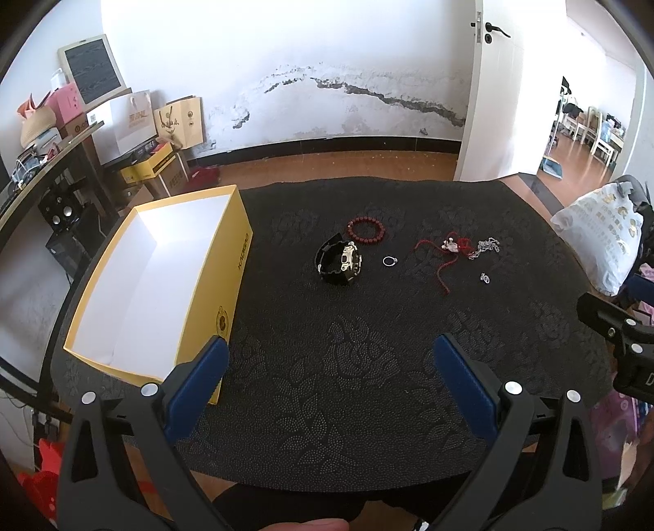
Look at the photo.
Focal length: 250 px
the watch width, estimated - 0.066 m
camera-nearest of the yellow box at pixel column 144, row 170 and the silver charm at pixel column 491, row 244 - the silver charm
